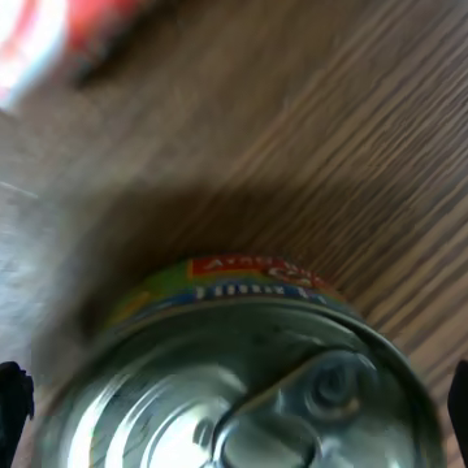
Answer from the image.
**Question:** To keep a napkin apart from the red-and-white packet @ (18, 39), which side of the photo, right or left, should it be placed on?
A: right B: left
**Answer:** A

**Question:** To stop the red-and-white packet @ (18, 39) from being pushed sideways into the pull-tab tin can @ (233, 390), which side of the red-and-white packet @ (18, 39) should a stopper go on, right or left, as the camera sees it?
A: right B: left
**Answer:** A

